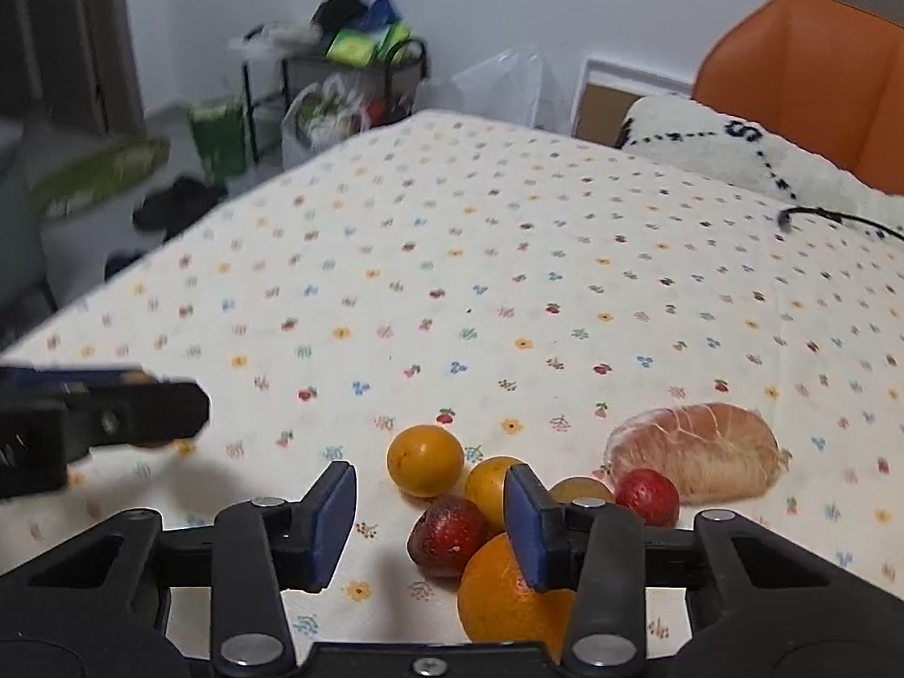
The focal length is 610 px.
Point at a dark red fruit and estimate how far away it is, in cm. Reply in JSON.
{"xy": [445, 537], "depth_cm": 17.6}
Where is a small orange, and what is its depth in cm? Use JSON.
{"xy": [485, 482], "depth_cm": 18.7}
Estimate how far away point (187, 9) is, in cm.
212.2
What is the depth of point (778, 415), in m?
0.236
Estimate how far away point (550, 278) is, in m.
0.313
